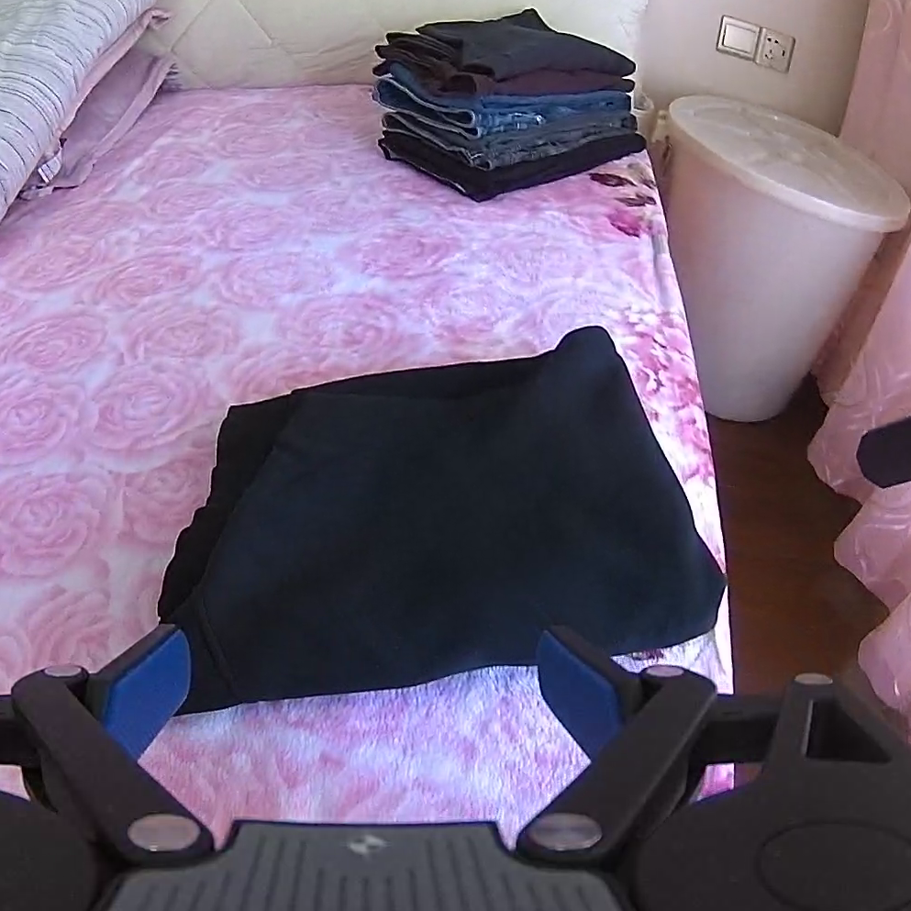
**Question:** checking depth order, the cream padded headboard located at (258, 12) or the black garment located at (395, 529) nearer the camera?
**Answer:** The black garment

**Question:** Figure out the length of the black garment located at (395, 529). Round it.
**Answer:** 33 cm

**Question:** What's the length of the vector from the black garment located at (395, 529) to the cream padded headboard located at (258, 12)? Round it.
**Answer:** 100 cm

